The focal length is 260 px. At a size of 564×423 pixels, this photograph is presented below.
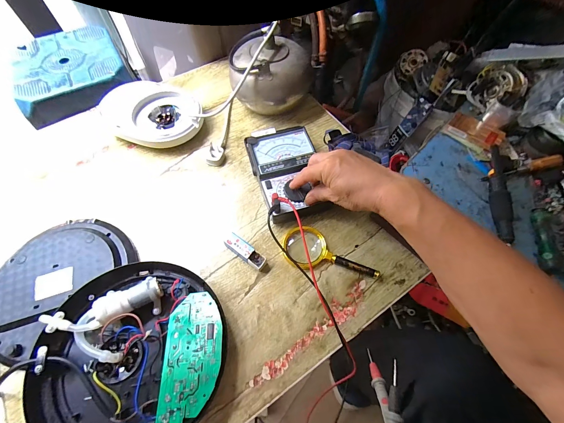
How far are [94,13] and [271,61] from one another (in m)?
0.979

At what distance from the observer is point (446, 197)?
0.492m

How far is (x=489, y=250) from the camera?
0.865 feet

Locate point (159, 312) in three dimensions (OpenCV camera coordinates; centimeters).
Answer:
(-16.8, 13.9, 36.2)

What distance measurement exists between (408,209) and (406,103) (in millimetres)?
605

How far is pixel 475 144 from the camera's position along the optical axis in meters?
0.535

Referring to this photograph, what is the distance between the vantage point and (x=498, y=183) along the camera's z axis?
477 mm

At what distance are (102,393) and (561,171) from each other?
0.822 m

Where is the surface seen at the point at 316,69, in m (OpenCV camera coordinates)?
(0.085, -0.345, 0.644)

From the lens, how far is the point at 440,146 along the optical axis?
54.1 centimetres

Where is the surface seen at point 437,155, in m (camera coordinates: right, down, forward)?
(0.312, -0.112, 0.530)

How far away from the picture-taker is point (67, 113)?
2.066ft

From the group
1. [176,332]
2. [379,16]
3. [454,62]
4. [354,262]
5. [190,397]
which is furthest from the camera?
[454,62]

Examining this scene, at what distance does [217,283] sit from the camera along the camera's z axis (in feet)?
1.325

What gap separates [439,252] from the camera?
28.5 cm

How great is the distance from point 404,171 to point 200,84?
0.494 metres

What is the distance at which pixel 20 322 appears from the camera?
14.55 inches

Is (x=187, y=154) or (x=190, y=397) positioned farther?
(x=187, y=154)

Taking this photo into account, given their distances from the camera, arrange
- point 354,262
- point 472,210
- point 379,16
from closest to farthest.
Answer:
point 354,262 < point 472,210 < point 379,16

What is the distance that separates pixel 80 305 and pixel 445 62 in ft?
3.224

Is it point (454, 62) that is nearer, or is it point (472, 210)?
point (472, 210)

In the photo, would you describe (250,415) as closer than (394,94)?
Yes

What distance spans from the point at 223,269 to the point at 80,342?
0.192 m
